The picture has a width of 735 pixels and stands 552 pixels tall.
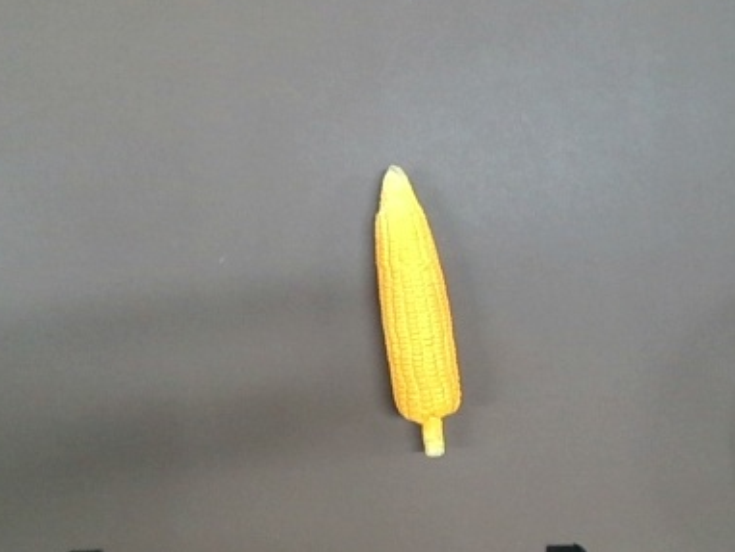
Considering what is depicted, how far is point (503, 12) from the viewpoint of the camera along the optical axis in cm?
53.3

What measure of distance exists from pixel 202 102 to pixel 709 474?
469 mm

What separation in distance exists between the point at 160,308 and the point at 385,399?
181mm

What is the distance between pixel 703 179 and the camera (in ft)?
1.771

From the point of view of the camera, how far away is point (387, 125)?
21.32 inches

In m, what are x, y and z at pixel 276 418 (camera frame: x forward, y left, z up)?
(0.561, 0.069, -0.107)

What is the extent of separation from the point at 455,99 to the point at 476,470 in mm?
277

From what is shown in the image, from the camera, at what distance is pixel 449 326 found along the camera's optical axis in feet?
1.700

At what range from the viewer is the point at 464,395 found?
0.557 m

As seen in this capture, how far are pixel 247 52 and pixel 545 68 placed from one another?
0.215 metres

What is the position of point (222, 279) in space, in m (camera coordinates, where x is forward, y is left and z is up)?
(0.553, 0.107, -0.003)

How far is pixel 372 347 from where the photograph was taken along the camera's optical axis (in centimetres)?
55.6

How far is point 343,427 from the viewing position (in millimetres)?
561

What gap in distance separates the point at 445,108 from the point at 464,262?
113 millimetres

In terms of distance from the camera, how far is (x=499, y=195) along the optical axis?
1.786 feet

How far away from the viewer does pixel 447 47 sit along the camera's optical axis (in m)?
0.536

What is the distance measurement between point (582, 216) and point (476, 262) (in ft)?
0.277

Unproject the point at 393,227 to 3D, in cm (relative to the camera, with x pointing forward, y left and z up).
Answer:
(51.3, -1.8, 3.3)
